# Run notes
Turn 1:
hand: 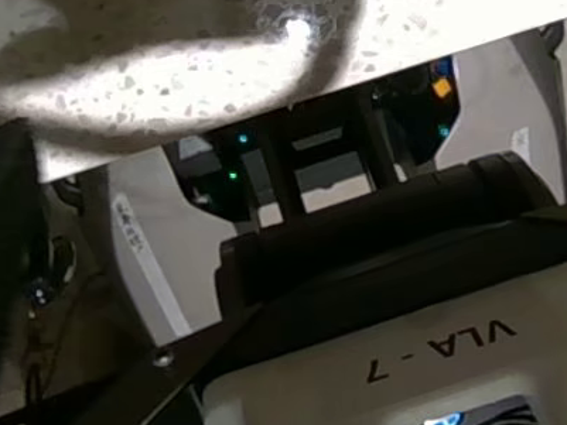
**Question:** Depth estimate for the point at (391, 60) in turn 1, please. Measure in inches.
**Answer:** 8.9

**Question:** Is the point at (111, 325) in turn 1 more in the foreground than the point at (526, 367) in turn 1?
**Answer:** nope

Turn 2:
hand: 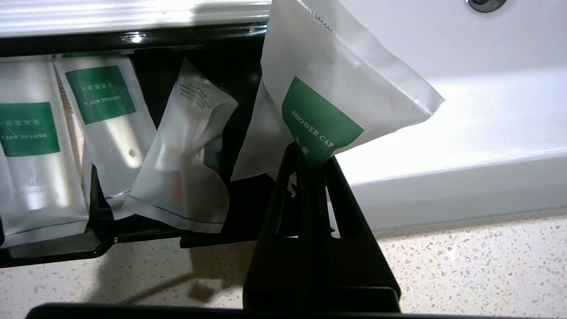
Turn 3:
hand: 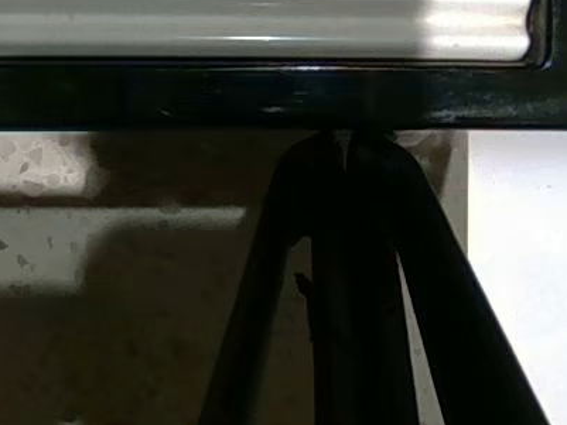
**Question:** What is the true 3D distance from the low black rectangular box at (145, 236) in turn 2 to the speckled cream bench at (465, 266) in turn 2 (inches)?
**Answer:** 9.8

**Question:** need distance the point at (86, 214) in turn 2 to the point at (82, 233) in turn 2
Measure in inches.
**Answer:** 0.5

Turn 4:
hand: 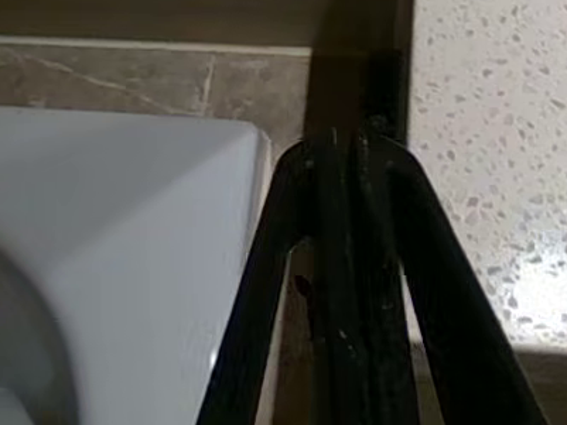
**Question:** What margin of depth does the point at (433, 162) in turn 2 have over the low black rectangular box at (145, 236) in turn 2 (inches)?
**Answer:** 7.3

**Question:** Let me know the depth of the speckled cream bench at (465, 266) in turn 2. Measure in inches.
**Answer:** 9.4

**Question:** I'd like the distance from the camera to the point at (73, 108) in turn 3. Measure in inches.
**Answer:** 4.1

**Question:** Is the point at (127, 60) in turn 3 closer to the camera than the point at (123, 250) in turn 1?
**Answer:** yep

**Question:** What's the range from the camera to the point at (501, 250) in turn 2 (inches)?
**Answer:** 9.5

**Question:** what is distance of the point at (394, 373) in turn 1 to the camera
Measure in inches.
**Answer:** 14.5

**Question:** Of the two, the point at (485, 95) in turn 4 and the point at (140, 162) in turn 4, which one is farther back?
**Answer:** point at (140, 162) in turn 4

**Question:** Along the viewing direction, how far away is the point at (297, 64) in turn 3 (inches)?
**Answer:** 4.1

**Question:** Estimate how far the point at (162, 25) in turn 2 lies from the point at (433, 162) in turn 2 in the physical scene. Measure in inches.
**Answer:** 13.2

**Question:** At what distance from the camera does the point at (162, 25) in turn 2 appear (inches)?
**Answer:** 4.8

